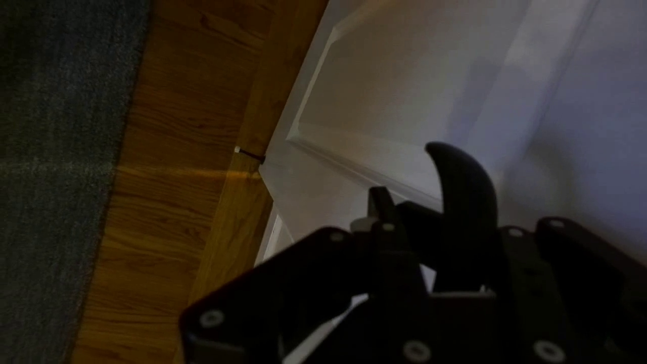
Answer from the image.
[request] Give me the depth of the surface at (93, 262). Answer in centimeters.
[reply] 93
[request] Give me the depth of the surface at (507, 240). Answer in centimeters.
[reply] 12
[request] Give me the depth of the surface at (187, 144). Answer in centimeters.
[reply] 94
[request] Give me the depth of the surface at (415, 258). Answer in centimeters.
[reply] 10
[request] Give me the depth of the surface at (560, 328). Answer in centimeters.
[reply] 7
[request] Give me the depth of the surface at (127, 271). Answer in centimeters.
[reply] 96
